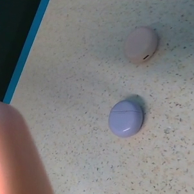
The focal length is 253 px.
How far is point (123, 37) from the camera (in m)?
0.39
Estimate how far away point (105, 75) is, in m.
0.40
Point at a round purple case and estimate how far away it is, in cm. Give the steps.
Pixel: (126, 118)
Opposite edges: (126, 100), (126, 137)
Span in the image = 137 - 100 = 37 px
Real span ~ 4.8 cm
Distance from the camera = focal length * real span / span in the image = 253 * 4.8 / 37 = 32.8 cm
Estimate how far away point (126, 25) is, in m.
0.39
